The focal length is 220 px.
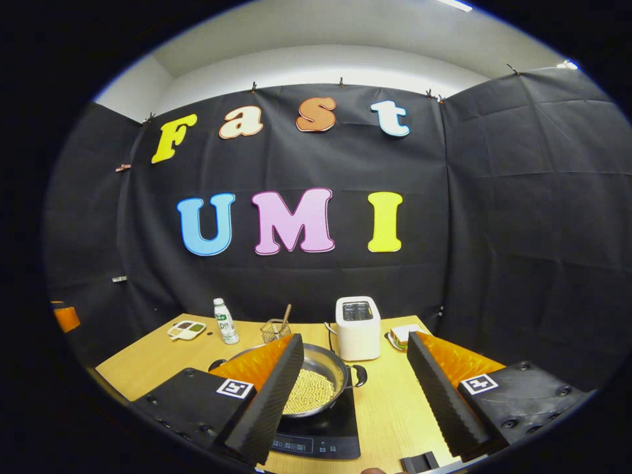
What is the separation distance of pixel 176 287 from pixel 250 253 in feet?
1.694

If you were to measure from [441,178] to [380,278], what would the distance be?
674mm

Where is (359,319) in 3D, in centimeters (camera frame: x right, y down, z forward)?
(11.4, 25.9, 53.2)

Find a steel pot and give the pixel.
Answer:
(318, 385)

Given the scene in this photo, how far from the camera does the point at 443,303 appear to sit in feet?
3.066

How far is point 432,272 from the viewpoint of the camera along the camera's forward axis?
3.082 ft

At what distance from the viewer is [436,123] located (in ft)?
2.994

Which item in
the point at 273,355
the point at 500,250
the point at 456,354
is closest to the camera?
the point at 456,354

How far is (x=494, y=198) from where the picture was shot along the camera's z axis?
0.652 m

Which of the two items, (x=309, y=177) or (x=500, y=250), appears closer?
(x=500, y=250)

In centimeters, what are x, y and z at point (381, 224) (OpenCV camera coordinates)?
(30.3, -6.5, 94.4)

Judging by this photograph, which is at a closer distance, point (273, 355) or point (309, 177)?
point (273, 355)

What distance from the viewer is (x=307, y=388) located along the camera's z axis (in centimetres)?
35.7

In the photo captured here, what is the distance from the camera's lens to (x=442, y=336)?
35.13 inches

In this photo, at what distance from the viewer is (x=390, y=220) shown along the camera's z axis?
941 millimetres

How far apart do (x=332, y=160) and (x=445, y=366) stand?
3.280ft

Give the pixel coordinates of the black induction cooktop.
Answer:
(325, 438)

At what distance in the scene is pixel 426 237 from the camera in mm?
935

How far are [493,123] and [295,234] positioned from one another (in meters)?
1.144
